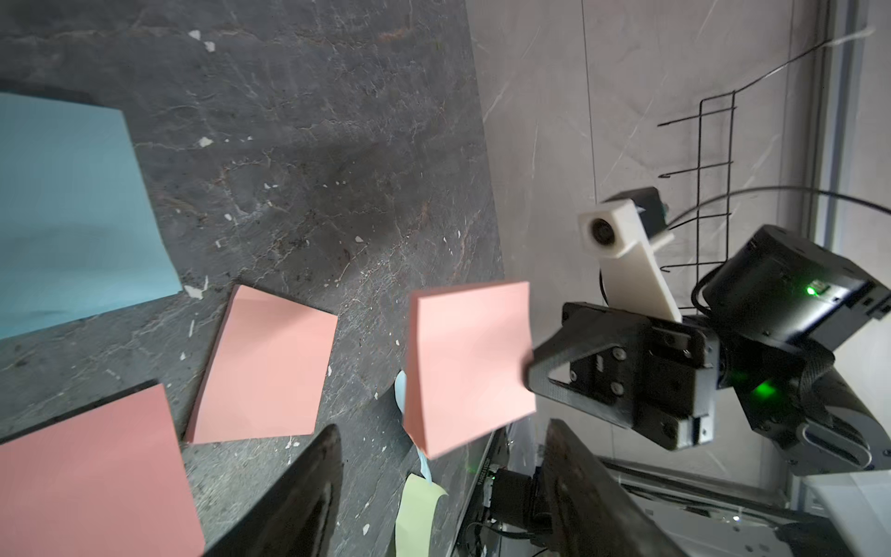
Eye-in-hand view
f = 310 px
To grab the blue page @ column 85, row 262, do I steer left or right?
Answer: Left, judging by the image.
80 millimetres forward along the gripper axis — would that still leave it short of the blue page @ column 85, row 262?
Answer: No.
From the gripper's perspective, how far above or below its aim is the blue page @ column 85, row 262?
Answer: Jog 36 millimetres up.
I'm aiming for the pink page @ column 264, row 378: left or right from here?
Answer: Should be left.
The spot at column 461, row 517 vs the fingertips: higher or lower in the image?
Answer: In the image, the spot at column 461, row 517 appears lower than the fingertips.
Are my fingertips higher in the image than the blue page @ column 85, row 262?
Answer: No.
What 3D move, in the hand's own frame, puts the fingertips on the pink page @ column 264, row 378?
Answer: Move 106 millimetres left, 50 millimetres down and 74 millimetres forward.
